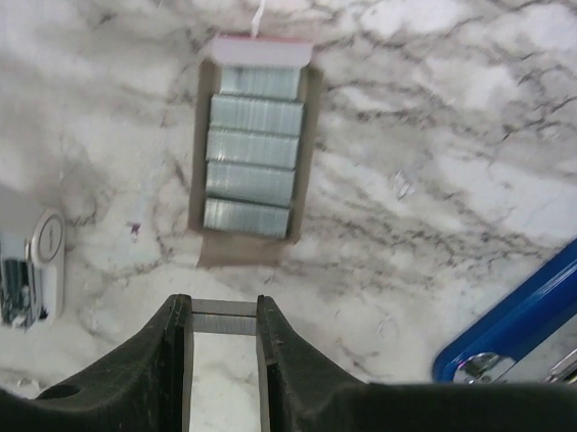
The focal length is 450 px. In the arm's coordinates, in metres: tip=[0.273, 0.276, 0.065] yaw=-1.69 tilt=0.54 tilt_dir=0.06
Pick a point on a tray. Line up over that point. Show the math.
Tray: pixel (25, 255)
Going straight down, the gripper lands at: (226, 299)
Gap right in the picture ~ -0.090 m
Gap up in the picture ~ 0.002 m
Picture right, in the arm's axes = (cos(yaw), sin(yaw)) = (cos(-1.69), sin(-1.69)) = (-0.119, -0.993)
Picture up, in the arm's axes = (-sin(yaw), cos(yaw)) = (0.993, -0.119)
Move = gap right * picture right + gap up * picture up = -0.090 * (-0.119, -0.993) + 0.002 * (0.993, -0.119) = (0.013, 0.089) m
Goal = tip + move = (0.273, 0.276) + (0.013, 0.089) = (0.286, 0.365) m
Distance to move = sqrt(0.013**2 + 0.089**2) = 0.090 m
Lined up before moving (within 0.02 m)? 0.090 >= 0.02, so no
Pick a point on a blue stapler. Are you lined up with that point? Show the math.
Blue stapler: pixel (562, 291)
Going straight down, the gripper lands at: (226, 299)
Gap right in the picture ~ 0.130 m
Gap up in the picture ~ -0.011 m
Picture right, in the arm's axes = (cos(yaw), sin(yaw)) = (cos(-1.69), sin(-1.69)) = (-0.119, -0.993)
Picture up, in the arm's axes = (-sin(yaw), cos(yaw)) = (0.993, -0.119)
Move = gap right * picture right + gap up * picture up = 0.130 * (-0.119, -0.993) + (-0.011) * (0.993, -0.119) = (-0.026, -0.128) m
Goal = tip + move = (0.273, 0.276) + (-0.026, -0.128) = (0.247, 0.148) m
Distance to move = sqrt((-0.026)**2 + (-0.128)**2) = 0.131 m
Lined up (within 0.02 m)? 0.131 >= 0.02, so no
